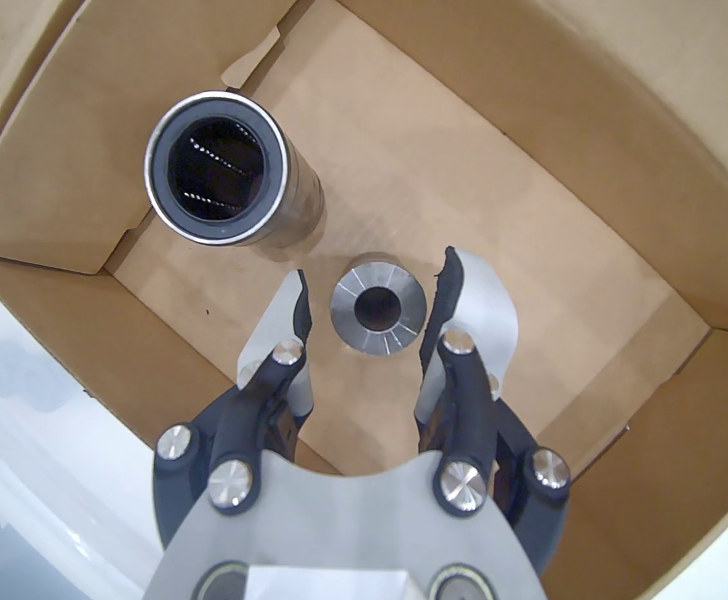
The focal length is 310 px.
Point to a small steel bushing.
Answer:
(377,313)

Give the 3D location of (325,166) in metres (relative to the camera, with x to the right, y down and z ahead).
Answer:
(-0.021, -0.070, 0.157)

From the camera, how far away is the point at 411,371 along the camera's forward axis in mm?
174

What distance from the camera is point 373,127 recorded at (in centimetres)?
15.2

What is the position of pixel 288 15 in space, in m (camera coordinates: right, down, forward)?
(-0.040, -0.149, 0.143)

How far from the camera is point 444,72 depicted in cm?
13.8

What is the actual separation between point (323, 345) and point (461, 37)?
0.16 meters

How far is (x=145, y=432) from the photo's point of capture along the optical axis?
122mm

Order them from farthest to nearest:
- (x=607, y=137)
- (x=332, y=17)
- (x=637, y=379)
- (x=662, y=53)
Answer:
(x=637, y=379) → (x=332, y=17) → (x=607, y=137) → (x=662, y=53)

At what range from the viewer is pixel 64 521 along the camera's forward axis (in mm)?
215

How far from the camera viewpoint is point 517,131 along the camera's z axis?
5.50 inches

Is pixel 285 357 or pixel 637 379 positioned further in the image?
pixel 637 379

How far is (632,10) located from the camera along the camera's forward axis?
7.2cm

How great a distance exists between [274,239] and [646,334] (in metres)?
0.20

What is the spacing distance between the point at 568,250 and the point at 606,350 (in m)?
0.06

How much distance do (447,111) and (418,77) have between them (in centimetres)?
2.3

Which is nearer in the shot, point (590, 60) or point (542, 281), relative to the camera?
point (590, 60)

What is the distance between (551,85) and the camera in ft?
0.34
